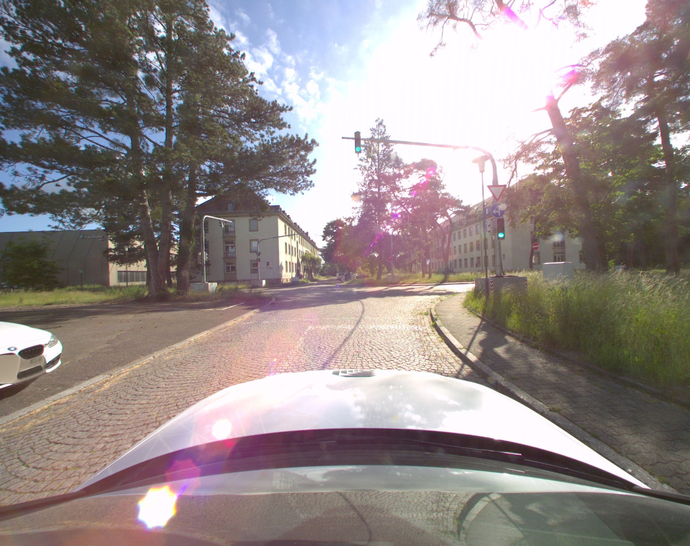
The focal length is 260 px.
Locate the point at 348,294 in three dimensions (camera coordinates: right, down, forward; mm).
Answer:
(-82, 1653, 19149)

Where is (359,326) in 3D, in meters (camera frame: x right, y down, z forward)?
(0.29, 1.56, 7.44)

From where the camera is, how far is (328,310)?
10.4 m

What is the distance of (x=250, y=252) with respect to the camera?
4359cm

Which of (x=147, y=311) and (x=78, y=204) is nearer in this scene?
(x=78, y=204)

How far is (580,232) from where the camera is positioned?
13.5 metres

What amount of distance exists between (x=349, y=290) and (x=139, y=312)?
14632mm

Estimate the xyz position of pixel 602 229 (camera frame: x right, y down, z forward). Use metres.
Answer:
(18.61, -3.03, 18.99)

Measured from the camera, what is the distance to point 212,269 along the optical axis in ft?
142

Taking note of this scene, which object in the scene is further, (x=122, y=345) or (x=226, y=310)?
(x=226, y=310)

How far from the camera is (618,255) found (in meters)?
77.9

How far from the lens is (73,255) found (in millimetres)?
43047

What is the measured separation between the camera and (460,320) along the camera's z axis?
25.0 ft

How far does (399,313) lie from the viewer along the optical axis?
386 inches

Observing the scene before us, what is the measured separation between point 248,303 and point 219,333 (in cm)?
683

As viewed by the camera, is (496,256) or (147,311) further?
(496,256)

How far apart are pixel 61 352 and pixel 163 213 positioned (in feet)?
46.3

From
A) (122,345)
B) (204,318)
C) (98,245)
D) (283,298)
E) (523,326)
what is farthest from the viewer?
(98,245)

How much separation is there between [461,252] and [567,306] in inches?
2521

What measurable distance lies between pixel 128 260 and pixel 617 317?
146ft

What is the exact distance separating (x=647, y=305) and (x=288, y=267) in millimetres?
49655

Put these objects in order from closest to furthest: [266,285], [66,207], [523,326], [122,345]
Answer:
[523,326], [122,345], [66,207], [266,285]

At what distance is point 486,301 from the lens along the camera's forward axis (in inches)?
330
